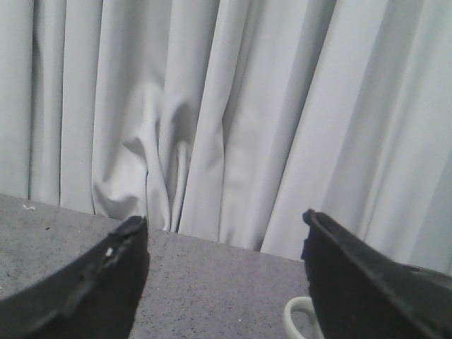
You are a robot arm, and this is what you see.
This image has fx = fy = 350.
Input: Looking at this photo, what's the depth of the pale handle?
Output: about 29.8 cm
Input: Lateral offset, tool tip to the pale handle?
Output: 6.5 cm right
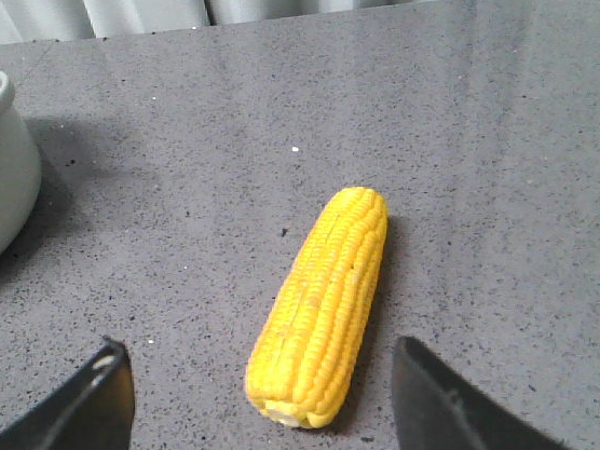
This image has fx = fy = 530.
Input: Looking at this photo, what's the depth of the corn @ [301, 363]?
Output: about 25.2 cm
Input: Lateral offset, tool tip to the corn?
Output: 2.1 cm right
